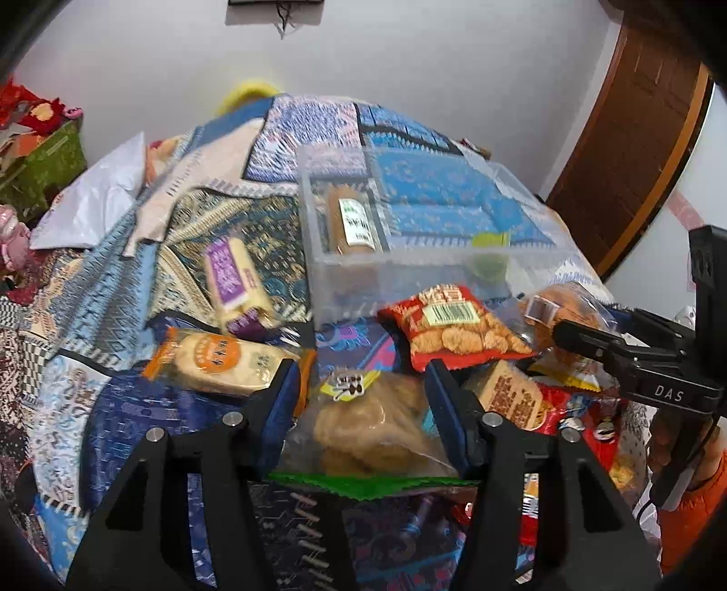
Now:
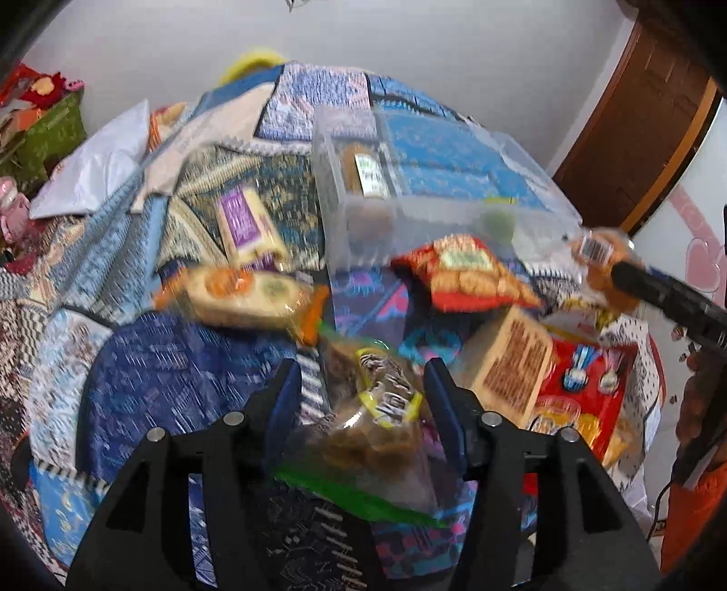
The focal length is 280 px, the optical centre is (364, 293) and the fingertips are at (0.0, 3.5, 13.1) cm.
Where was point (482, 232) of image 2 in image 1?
[473, 270]
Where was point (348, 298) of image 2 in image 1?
[334, 351]
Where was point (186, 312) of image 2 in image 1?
[177, 382]
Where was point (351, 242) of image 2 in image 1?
[336, 295]
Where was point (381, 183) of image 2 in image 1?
[367, 230]
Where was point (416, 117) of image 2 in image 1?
[407, 151]
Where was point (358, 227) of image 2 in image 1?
[339, 285]
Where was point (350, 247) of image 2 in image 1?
[335, 300]
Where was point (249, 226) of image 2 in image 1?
[234, 280]
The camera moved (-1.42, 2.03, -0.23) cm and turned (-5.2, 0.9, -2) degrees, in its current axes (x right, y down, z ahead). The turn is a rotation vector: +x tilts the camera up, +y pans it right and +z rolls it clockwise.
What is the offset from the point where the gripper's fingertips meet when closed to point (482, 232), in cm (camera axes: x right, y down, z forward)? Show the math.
In image 1: (473, 270)
Lens distortion: too large to triangulate
Estimated depth ~ 20.6 cm
Right of the camera ~ 9.4 cm
Down from the camera ~ -4.9 cm
From the fingertips = (right, down, depth) - fingertips = (9.4, -4.9, 20.6) - (0.0, 3.5, 13.1) = (9.4, -8.4, 7.5) cm
Would closing now pinch that exact spot? no
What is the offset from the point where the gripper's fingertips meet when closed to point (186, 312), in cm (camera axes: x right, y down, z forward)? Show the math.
In image 1: (177, 382)
Lens distortion: too large to triangulate
Estimated depth ~ 14.6 cm
Right of the camera ~ -10.9 cm
Down from the camera ~ 1.1 cm
From the fingertips = (right, down, depth) - fingertips = (-10.9, 1.1, 14.6) - (0.0, 3.5, 13.1) = (-10.9, -2.4, 1.5) cm
Would closing now pinch that exact spot? no
